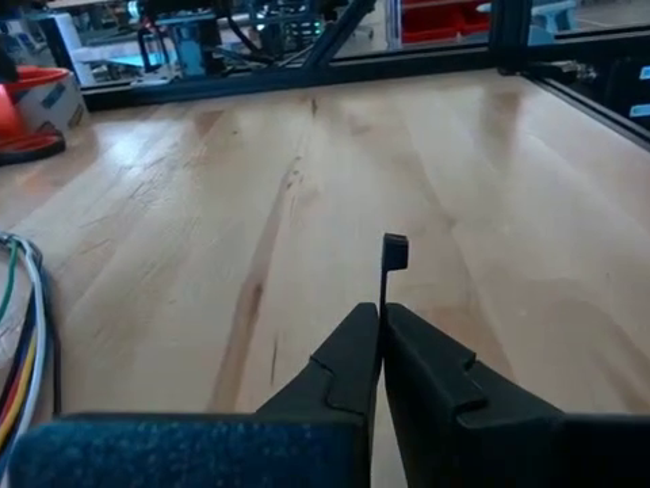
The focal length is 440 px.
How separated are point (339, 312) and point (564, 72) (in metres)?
0.461

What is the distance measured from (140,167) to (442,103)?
0.904 ft

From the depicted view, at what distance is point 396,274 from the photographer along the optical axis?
194mm

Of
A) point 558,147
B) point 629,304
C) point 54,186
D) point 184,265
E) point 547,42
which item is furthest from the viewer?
point 547,42

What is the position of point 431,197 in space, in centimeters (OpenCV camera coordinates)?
(6.2, -2.7, 25.4)

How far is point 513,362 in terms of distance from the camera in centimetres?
14.6

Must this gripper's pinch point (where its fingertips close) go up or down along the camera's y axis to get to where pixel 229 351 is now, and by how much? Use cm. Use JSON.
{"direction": "down", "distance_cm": 2.1}

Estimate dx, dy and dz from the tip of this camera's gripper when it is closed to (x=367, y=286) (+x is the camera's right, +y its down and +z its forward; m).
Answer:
(0.006, -0.001, 0.081)

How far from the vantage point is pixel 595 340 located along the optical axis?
0.491 ft

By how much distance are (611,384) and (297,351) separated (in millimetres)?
104

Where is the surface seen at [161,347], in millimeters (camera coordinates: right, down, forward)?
(-64, 40, 172)

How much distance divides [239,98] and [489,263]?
41.0 cm

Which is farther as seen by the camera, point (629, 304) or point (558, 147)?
point (558, 147)

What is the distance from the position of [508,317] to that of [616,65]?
474 mm

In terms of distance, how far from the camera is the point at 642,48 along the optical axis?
18.79 inches

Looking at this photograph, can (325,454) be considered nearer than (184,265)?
Yes

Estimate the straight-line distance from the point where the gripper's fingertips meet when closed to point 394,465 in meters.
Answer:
0.043

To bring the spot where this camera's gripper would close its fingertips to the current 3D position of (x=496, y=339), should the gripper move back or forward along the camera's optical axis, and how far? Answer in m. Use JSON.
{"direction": "forward", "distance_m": 0.046}

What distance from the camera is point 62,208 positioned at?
0.300 metres

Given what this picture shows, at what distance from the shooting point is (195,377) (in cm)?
15.6

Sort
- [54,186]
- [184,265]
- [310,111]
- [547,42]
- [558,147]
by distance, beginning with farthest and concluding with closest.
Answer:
[547,42], [310,111], [54,186], [558,147], [184,265]

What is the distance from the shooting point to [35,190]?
1.098 feet

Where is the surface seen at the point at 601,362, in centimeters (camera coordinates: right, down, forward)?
(9.2, 3.9, 14.1)

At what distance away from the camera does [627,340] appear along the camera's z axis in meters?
0.148

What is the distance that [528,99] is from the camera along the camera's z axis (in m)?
0.396

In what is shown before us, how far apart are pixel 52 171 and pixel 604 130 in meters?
0.435

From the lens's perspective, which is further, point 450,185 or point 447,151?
point 447,151
